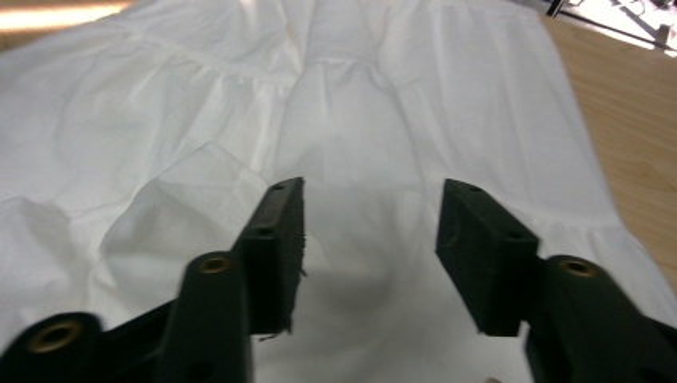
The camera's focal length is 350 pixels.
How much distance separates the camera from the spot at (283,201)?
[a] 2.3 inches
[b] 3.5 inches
[b] 3.5 inches
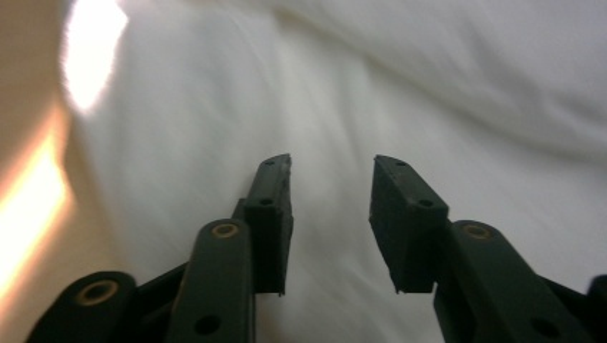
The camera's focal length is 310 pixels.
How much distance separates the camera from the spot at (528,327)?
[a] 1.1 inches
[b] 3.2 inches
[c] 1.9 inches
[c] 1.9 inches
